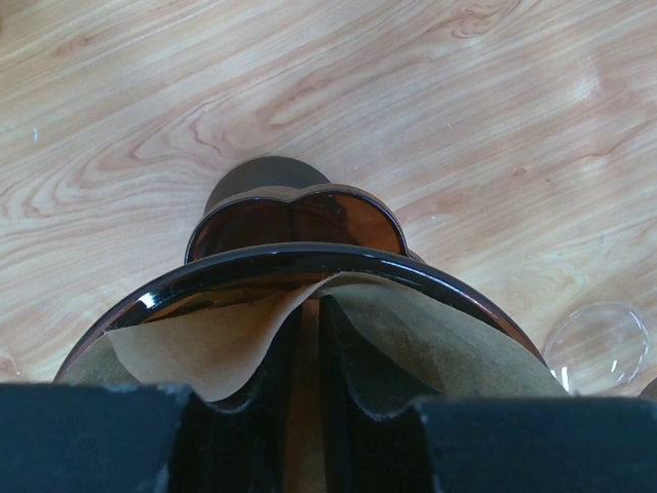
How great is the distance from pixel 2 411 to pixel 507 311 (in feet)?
1.086

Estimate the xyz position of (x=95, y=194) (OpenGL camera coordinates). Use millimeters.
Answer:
(-144, 32, -268)

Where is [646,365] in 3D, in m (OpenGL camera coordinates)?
(0.244, -0.091, -0.348)

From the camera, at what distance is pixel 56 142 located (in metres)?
0.258

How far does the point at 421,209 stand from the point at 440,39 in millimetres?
104

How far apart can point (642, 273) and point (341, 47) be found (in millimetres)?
268

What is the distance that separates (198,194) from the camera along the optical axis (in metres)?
0.277

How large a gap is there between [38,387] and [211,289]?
0.084 meters

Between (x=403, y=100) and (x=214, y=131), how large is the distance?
0.119 meters

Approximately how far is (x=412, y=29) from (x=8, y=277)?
296mm

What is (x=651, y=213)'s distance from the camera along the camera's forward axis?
0.319 meters

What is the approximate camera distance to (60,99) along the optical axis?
0.252 m

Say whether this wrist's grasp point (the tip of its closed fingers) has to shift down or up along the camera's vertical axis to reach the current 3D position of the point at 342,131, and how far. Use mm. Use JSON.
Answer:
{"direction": "up", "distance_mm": 90}

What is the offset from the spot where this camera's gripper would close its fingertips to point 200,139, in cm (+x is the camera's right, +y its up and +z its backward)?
(-7.0, 8.4, -11.9)

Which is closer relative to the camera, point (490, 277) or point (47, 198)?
point (47, 198)

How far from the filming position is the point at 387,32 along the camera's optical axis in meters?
0.267

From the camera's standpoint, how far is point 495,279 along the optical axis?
31.7 cm

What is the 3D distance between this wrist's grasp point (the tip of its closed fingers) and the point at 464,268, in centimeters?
19.1

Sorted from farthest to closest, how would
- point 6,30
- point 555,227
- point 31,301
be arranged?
point 555,227
point 31,301
point 6,30

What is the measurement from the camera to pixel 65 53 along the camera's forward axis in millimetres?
247

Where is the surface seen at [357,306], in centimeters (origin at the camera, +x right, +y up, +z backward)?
(0.8, -1.6, -11.8)

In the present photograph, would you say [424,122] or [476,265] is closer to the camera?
[424,122]

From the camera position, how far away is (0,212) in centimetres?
26.3

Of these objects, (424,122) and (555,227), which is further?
(555,227)

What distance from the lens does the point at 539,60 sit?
0.283 m

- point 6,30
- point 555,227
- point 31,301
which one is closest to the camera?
point 6,30

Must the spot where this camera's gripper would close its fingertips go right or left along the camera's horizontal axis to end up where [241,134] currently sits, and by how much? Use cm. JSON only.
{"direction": "left", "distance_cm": 4.6}
